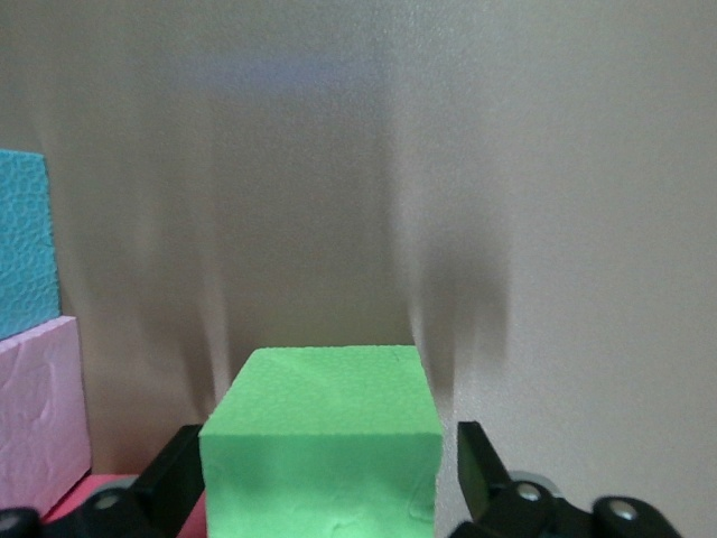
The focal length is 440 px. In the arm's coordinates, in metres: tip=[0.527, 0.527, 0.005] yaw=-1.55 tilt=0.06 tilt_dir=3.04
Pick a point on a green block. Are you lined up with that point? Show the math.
Green block: at (320, 447)
Where the gripper would land: (332, 428)
Error right in the image ≈ 0.001 m
Error up in the image ≈ 0.026 m, ignoring height (the point only appears below the landing spot because of the viewpoint)
Image right, in the arm's axes = (cos(yaw), sin(yaw)) = (cos(-1.55), sin(-1.55)) = (0.021, -1.000)
Image up, in the arm's axes = (-sin(yaw), cos(yaw)) = (1.000, 0.021)
Move = error right * image right + error up * image up = 0.001 * (0.021, -1.000) + 0.026 * (1.000, 0.021) = (0.026, 0.000) m
New position = tip + move = (0.527, 0.527) + (0.026, 0.000) = (0.553, 0.527) m
Distance to move = sqrt(0.026^2 + 0.000^2) = 0.026 m
Lined up (within 0.02 m)? 0.026 >= 0.02, so no
